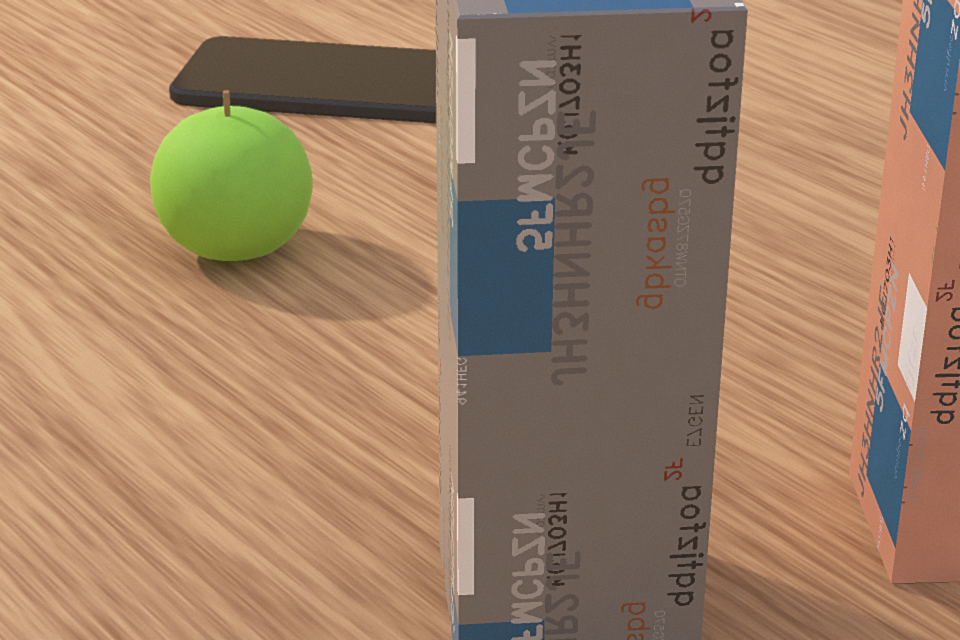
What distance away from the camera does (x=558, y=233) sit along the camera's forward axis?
19.94 inches

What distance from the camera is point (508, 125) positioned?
490 millimetres

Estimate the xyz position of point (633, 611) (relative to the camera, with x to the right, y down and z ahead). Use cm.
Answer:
(4.4, 8.3, 56.9)

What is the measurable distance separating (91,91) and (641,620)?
492 millimetres

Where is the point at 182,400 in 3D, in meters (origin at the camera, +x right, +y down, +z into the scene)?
(-0.106, 0.029, 0.712)

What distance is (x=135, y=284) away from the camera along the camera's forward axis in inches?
30.99

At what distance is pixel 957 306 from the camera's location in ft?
1.87

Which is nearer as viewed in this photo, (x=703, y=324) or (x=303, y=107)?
(x=703, y=324)

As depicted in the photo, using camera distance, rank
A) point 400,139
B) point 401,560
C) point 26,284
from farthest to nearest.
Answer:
point 400,139 > point 26,284 > point 401,560

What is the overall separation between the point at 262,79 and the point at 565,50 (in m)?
0.49

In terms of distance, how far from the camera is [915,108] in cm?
57.7

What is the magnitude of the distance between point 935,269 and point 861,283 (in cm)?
22.8

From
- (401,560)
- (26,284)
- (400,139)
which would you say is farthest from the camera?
(400,139)

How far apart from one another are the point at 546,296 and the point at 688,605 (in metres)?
0.11

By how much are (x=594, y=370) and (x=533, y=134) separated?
7.1 centimetres

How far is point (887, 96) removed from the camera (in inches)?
37.60

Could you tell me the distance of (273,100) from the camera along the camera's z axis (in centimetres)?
93.1

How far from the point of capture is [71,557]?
0.63 meters

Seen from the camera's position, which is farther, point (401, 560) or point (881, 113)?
point (881, 113)

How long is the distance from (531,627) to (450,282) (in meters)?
0.11

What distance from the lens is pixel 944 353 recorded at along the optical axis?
578mm

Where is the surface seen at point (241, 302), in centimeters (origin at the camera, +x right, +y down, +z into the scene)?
(-9.3, -0.7, 77.5)
